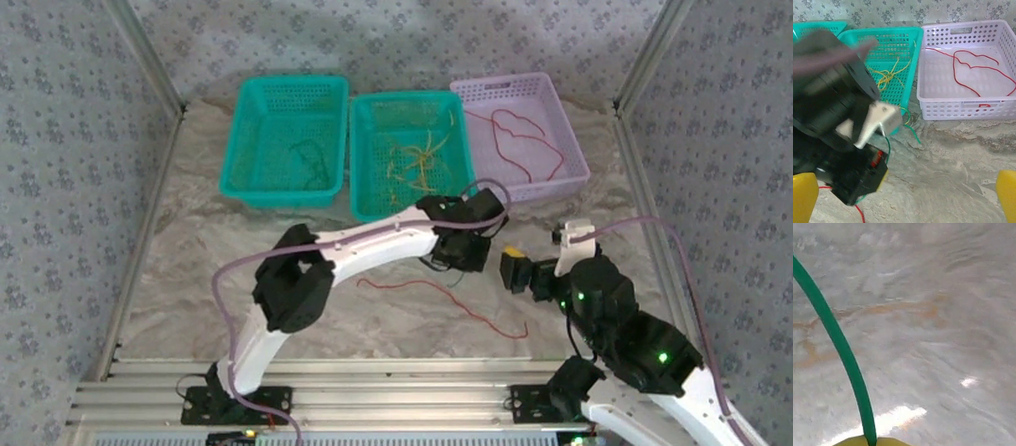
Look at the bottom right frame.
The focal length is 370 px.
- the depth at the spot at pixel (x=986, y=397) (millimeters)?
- approx. 171 millimeters
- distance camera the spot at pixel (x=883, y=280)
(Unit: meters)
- approx. 0.147 meters
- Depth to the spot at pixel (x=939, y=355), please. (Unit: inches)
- approx. 6.3 inches
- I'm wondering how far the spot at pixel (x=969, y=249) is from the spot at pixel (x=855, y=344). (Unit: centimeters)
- approx. 6.1 centimeters
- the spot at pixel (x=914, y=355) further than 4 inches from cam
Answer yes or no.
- yes
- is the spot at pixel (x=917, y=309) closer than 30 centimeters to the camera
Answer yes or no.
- yes
